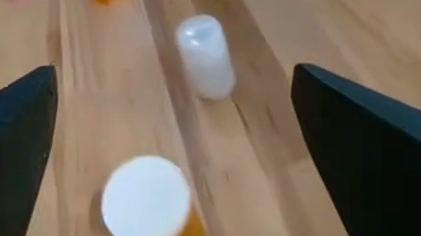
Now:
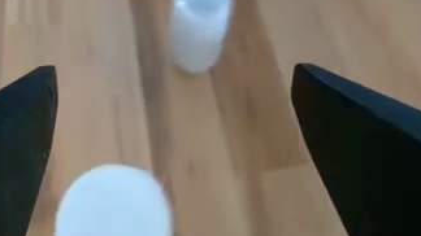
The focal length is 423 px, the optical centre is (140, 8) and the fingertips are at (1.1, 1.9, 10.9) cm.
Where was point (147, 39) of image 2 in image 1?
[176, 83]
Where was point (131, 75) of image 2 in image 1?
[167, 114]
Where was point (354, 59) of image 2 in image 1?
[362, 66]
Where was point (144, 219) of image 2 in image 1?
[170, 200]
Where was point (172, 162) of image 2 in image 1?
[209, 174]
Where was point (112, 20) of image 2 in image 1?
[147, 74]
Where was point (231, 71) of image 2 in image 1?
[249, 94]
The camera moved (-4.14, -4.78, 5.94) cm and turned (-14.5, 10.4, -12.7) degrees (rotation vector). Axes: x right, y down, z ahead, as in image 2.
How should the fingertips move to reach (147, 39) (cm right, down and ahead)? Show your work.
Same point in image 1: (176, 83)
Lens distortion: small
With the camera's turn undone = (176, 83) rotated by (14.5, -10.4, 12.7) degrees = (94, -27)
Shift in y = -27 − 39 = -66 px
Pixels from centre = -27 − 8 = -35 px
Depth = (focal length × move down − pixels from centre × move ahead) ÷ shift = (423 × (-4.78) − (-35) × 5.94) ÷ (-66) = (-2021.94 − (-207.9)) ÷ (-66) = -1814.04 ÷ (-66) = 27.5 cm
Right of the camera = (x − centre x) × depth ÷ focal length = (147 − 140) × 27.5 ÷ 423 = 0.5 cm
Down from the camera = (y − centre y) × depth ÷ focal length = (39 − 8) × 27.5 ÷ 423 = 2.0 cm
Offset = (right, down, depth) − fingertips = (0.5, 2.0, 27.5) − (1.1, 1.9, 10.9) = (-0.6, 0.1, 16.6) cm
Would closing now pinch that exact spot? no
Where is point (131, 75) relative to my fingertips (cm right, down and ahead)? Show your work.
Same point in image 1: (167, 114)
Lens distortion: small
With the camera's turn undone = (167, 114) rotated by (14.5, -10.4, 12.7) degrees = (79, 1)
Shift in y = 1 − 75 = -74 px
Pixels from centre = 1 − 8 = -7 px
Depth = (focal length × move down − pixels from centre × move ahead) ÷ shift = (423 × (-4.78) − (-7) × 5.94) ÷ (-74) = (-2021.94 − (-41.58)) ÷ (-74) = -1980.36 ÷ (-74) = 26.8 cm
Right of the camera = (x − centre x) × depth ÷ focal length = (131 − 140) × 26.8 ÷ 423 = -0.6 cm
Down from the camera = (y − centre y) × depth ÷ focal length = (75 − 8) × 26.8 ÷ 423 = 4.2 cm
Offset = (right, down, depth) − fingertips = (-0.6, 4.2, 26.8) − (1.1, 1.9, 10.9) = (-1.7, 2.3, 15.9) cm
Would closing now pinch that exact spot? no
